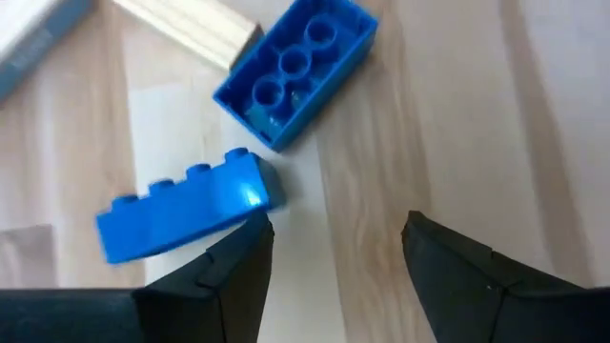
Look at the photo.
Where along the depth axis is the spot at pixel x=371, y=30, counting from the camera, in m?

0.115 m

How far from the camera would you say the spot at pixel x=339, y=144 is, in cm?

13.8 cm

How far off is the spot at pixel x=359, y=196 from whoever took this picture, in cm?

13.6 cm

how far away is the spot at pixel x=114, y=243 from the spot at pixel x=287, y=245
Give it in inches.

2.6 in

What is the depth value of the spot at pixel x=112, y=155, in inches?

5.7 in

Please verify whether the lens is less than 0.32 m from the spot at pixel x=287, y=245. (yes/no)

yes

